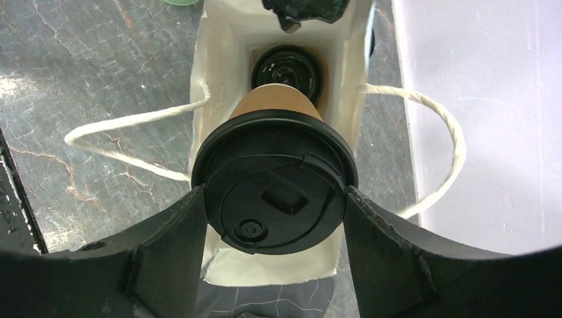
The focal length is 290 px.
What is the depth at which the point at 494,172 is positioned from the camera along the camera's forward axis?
57.5 cm

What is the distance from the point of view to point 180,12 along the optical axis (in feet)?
1.36

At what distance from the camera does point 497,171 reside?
570mm

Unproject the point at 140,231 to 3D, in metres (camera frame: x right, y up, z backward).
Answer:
(-0.042, -0.022, -0.087)

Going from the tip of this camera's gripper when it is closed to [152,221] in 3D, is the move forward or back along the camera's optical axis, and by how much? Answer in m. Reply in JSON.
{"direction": "back", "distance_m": 0.054}

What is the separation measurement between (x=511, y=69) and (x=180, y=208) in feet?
2.06

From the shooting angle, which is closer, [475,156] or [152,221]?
[152,221]

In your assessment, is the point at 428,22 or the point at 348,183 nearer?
the point at 348,183

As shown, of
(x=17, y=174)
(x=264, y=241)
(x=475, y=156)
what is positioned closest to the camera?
(x=264, y=241)

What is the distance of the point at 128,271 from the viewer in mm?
65

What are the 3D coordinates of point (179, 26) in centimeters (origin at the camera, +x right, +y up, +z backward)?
(-14.6, 19.5, -41.5)

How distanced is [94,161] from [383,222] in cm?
39.4

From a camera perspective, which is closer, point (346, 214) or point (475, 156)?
point (346, 214)

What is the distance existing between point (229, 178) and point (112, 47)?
1.153 feet

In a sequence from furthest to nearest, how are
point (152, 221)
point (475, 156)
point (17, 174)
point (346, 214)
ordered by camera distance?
1. point (475, 156)
2. point (17, 174)
3. point (346, 214)
4. point (152, 221)

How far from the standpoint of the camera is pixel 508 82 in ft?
1.69

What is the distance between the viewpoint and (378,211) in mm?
106

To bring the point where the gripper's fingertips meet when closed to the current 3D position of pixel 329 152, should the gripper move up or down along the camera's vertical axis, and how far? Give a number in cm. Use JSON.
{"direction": "up", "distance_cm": 2.0}

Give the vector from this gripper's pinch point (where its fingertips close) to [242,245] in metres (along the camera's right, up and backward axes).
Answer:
(-0.019, -0.030, -0.008)

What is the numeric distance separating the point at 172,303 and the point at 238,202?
0.188 feet

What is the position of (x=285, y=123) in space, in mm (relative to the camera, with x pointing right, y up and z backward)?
(3, 17, -133)

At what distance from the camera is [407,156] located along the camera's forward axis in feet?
2.24

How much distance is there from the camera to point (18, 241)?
34.0 centimetres

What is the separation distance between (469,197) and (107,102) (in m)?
0.71

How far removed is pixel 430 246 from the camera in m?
0.07

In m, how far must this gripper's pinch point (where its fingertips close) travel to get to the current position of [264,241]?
0.03
